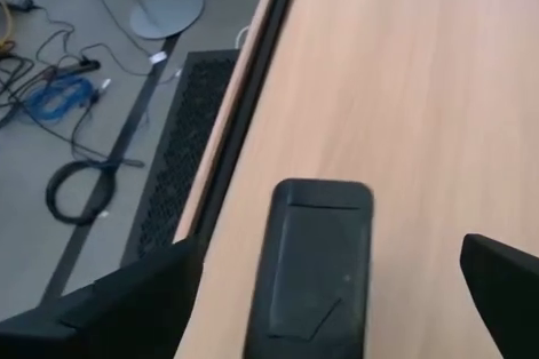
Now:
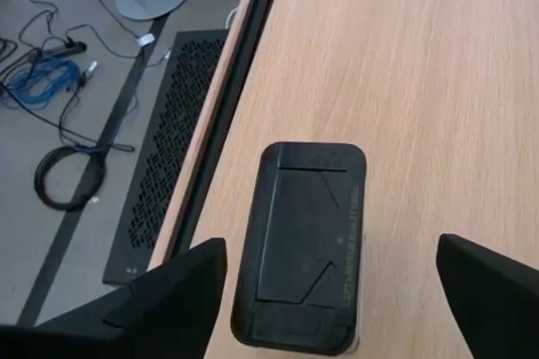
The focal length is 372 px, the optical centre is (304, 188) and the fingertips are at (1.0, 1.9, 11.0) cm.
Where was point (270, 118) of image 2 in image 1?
[280, 145]
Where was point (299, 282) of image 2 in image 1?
[308, 319]
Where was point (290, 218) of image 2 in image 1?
[300, 255]
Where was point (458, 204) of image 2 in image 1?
[465, 226]
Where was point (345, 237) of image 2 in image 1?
[353, 275]
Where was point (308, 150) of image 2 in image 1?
[318, 187]
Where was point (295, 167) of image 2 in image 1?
[305, 204]
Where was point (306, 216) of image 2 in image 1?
[315, 253]
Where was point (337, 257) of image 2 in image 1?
[345, 295]
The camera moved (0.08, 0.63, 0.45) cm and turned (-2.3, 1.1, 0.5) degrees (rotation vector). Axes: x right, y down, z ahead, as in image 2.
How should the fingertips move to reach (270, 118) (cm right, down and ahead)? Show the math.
In image 1: (280, 145)
Lens distortion: small
Without the rotation = (280, 145) rotated by (2.3, -1.1, -0.5) degrees = (272, 130)
Shift in y = 130 - 118 = 12 px
Pixels from centre = 130 - 188 = -58 px
Depth = (focal length * move down - pixels from centre * move ahead) / shift = (372 * 0.63 - (-58) * 0.45) / 12 = (234.36 - (-26.1)) / 12 = 260.46 / 12 = 21.7 cm
Right of the camera = (x - centre x) * depth / focal length = (270 - 304) * 21.7 / 372 = -2.0 cm
Down from the camera = (y - centre y) * depth / focal length = (118 - 188) * 21.7 / 372 = -4.1 cm
Offset = (right, down, depth) - fingertips = (-2.0, -4.1, 21.7) - (1.0, 1.9, 11.0) = (-3.0, -6.0, 10.7) cm
If I closed now, would that point be between the fingertips? no
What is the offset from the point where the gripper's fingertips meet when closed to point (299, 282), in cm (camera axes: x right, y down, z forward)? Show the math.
In image 1: (308, 319)
Lens distortion: small
Without the rotation = (308, 319) rotated by (2.3, -1.1, -0.5) degrees = (302, 302)
Shift in y = 302 - 282 = 20 px
Pixels from centre = 302 - 188 = 114 px
Depth = (focal length * move down - pixels from centre * move ahead) / shift = (372 * 0.63 - 114 * 0.45) / 20 = (234.36 - 51.3) / 20 = 183.06 / 20 = 9.2 cm
Right of the camera = (x - centre x) * depth / focal length = (299 - 304) * 9.2 / 372 = -0.1 cm
Down from the camera = (y - centre y) * depth / focal length = (282 - 188) * 9.2 / 372 = 2.3 cm
Offset = (right, down, depth) - fingertips = (-0.1, 2.3, 9.2) - (1.0, 1.9, 11.0) = (-1.1, 0.4, -1.8) cm
If I closed now, would that point be between the fingertips? yes
